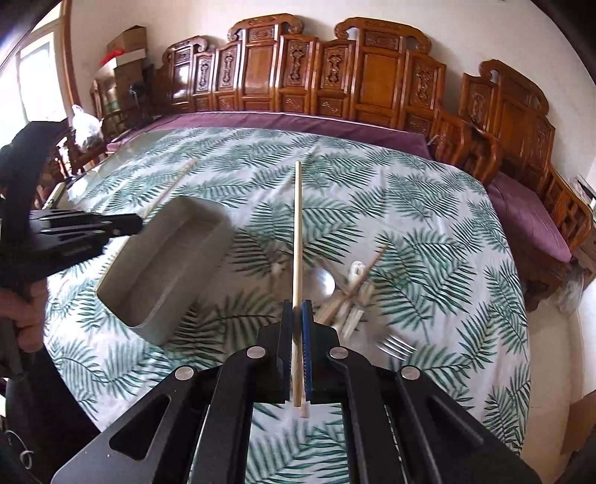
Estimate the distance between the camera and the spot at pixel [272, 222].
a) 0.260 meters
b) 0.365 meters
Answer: b) 0.365 meters
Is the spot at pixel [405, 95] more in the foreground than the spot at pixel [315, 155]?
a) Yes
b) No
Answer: b) No
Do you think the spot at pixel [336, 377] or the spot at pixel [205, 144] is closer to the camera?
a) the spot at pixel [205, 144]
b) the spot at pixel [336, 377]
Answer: b) the spot at pixel [336, 377]
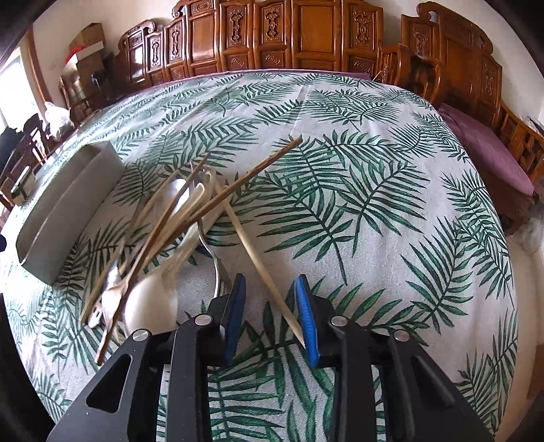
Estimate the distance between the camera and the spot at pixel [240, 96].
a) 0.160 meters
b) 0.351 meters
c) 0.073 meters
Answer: b) 0.351 meters
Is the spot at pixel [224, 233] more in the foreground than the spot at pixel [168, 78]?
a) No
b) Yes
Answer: b) Yes
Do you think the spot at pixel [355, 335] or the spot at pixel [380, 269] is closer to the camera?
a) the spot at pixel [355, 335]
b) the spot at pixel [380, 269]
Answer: a) the spot at pixel [355, 335]
